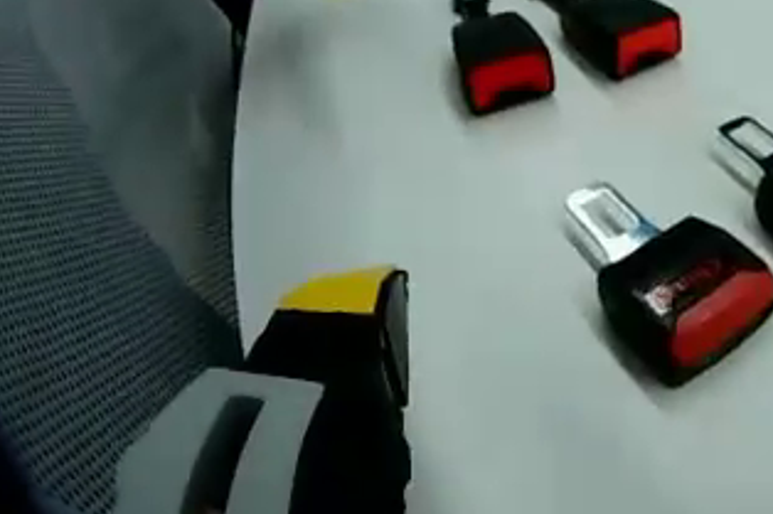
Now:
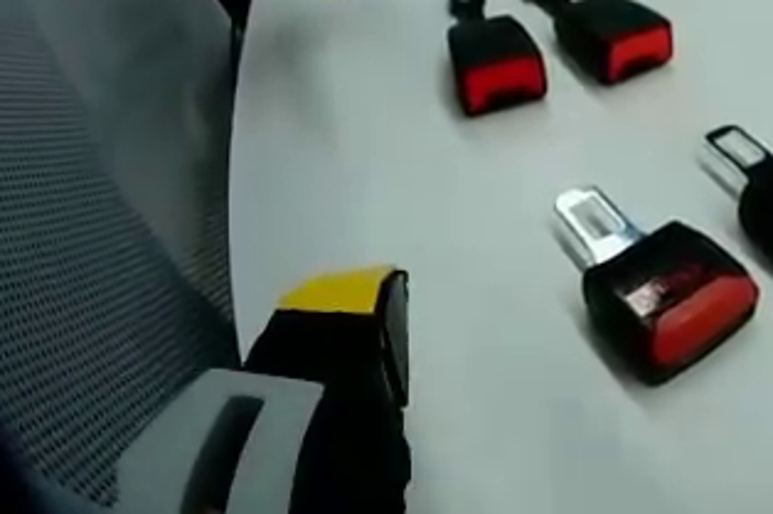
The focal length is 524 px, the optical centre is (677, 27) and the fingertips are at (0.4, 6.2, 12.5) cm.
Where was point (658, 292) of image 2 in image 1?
[677, 289]
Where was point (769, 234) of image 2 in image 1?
out of view
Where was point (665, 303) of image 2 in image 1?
[685, 301]
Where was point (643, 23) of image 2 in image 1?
[651, 16]
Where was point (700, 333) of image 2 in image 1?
[720, 331]
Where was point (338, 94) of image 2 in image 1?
[342, 94]
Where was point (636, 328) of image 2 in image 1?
[654, 327]
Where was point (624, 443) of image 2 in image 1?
[641, 447]
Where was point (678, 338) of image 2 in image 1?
[698, 337]
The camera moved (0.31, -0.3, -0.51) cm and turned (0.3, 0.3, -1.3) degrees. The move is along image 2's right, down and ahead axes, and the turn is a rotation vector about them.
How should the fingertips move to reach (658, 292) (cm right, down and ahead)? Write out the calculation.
In image 1: (677, 289)
Lens distortion: large, but it has little effect on this depth
With the camera's turn undone = (677, 289) rotated by (-0.3, -0.3, 1.3) degrees = (668, 292)
Shift in x = 668 − 658 = 10 px
Pixels from centre = 668 − 677 = -9 px
Depth = (focal length × move right − pixels from centre × move ahead) / shift = (524 × 0.31 − (-9) × (-0.51)) / 10 = (162.44 − 4.59) / 10 = 157.85 / 10 = 15.8 cm
Right of the camera ≈ -0.6 cm
Down from the camera ≈ 8.8 cm
Offset = (right, down, depth) − fingertips = (-0.6, 8.8, 15.8) − (0.4, 6.2, 12.5) = (-1.0, 2.6, 3.3) cm
Would closing now pinch that exact spot? no
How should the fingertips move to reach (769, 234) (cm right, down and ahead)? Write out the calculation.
In image 1: out of view, so can't triangulate
Depth by eye ≈ 19.9 cm
Right of the camera ≈ 3.7 cm
Down from the camera ≈ 8.4 cm
Offset = (right, down, depth) − fingertips = (3.7, 8.4, 19.9) − (0.4, 6.2, 12.5) = (3.3, 2.2, 7.4) cm
Would closing now pinch that exact spot? no
